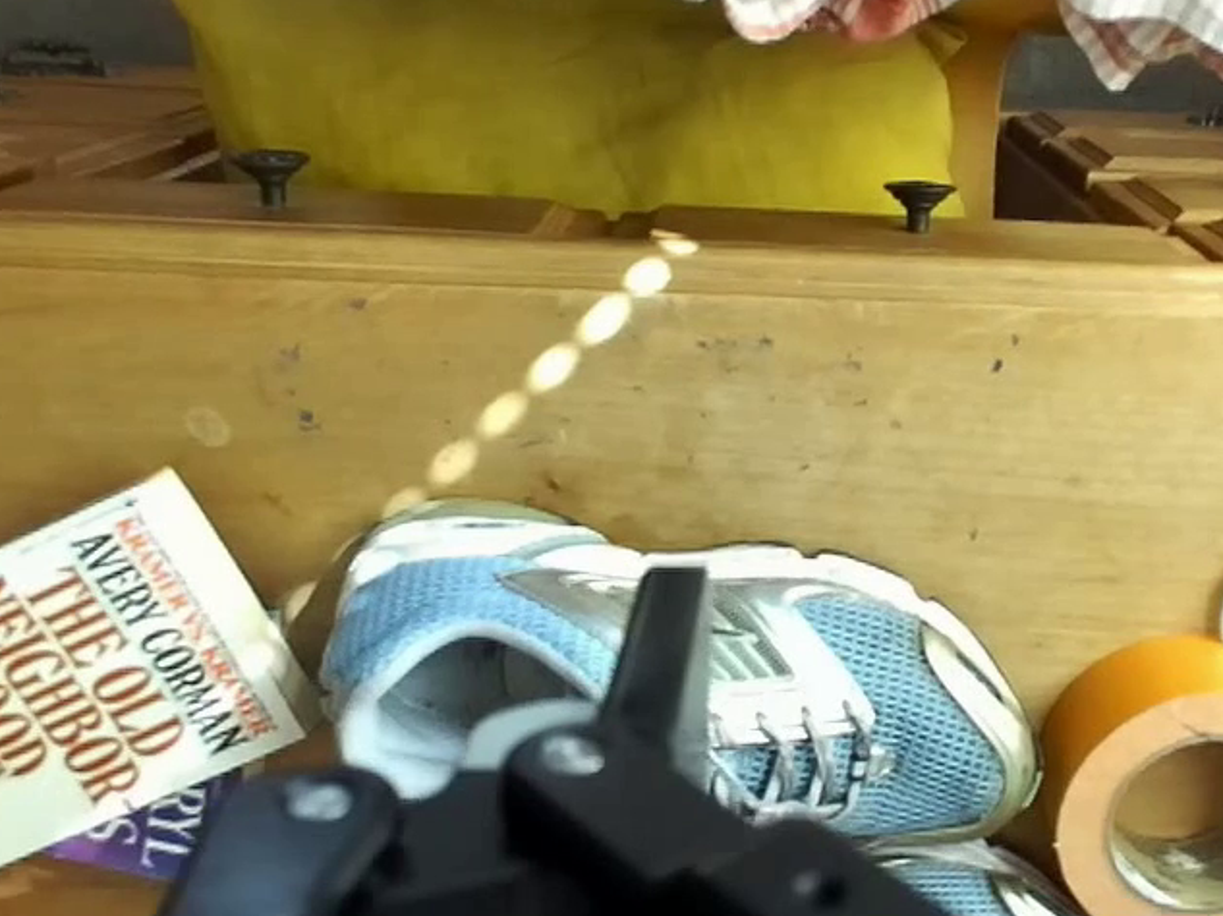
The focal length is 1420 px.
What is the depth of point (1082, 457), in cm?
54.3
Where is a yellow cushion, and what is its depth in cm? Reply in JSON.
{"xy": [474, 72], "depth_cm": 71.8}
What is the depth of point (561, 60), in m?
0.727
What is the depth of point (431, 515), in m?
0.522
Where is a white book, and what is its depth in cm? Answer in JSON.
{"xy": [2, 710], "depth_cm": 50.7}
